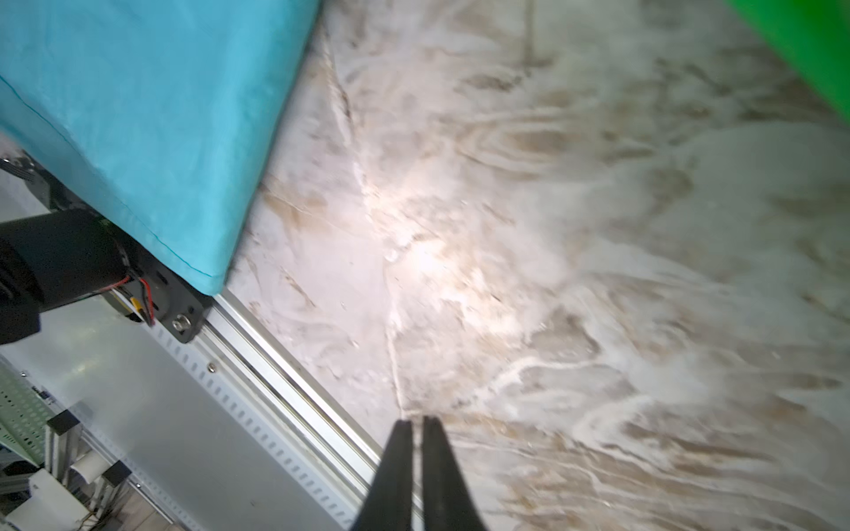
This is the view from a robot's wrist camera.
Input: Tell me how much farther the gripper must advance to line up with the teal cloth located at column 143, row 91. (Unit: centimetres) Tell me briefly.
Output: About 13.0 centimeters.
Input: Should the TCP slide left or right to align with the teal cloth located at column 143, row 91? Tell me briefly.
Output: Pretty sure it's left.
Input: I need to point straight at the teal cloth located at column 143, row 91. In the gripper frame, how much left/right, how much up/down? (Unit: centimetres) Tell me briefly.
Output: Move 16.0 centimeters left and 9.4 centimeters up.
